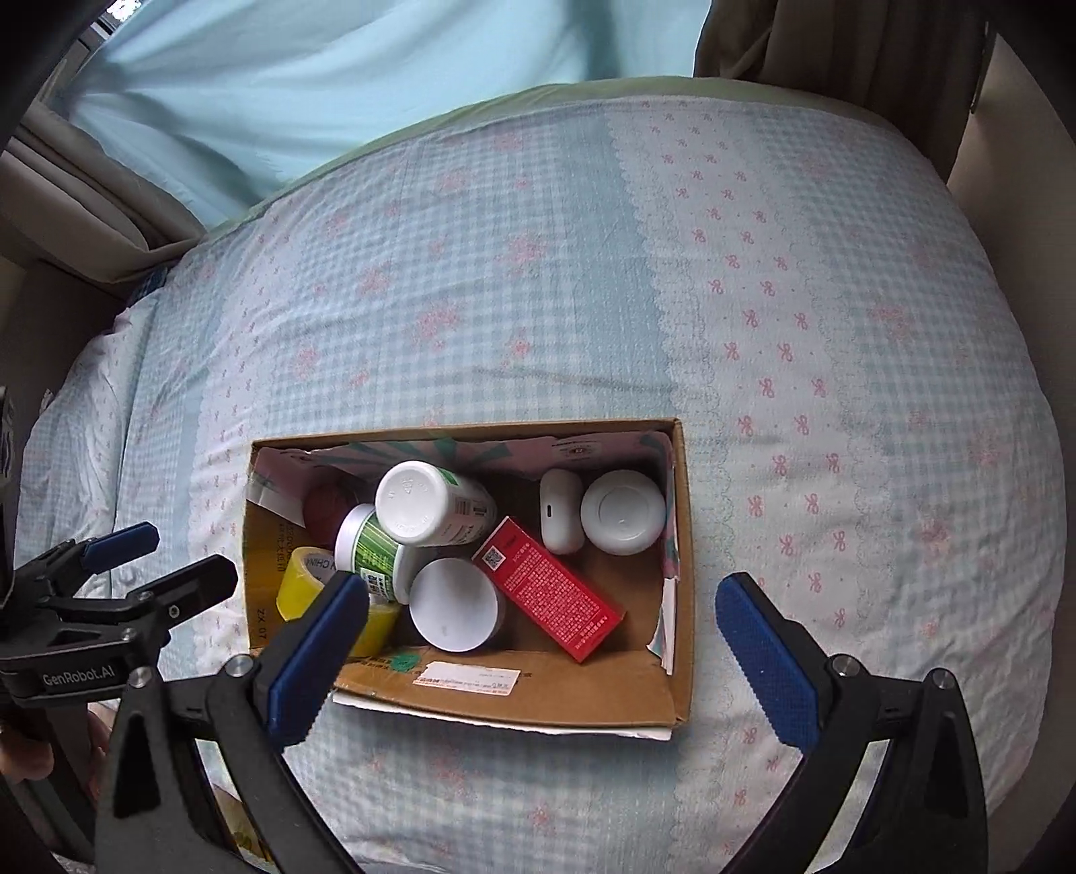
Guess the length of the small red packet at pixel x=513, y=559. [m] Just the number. 0.103
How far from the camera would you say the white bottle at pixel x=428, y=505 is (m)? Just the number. 0.220
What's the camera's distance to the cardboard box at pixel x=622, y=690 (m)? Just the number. 0.214
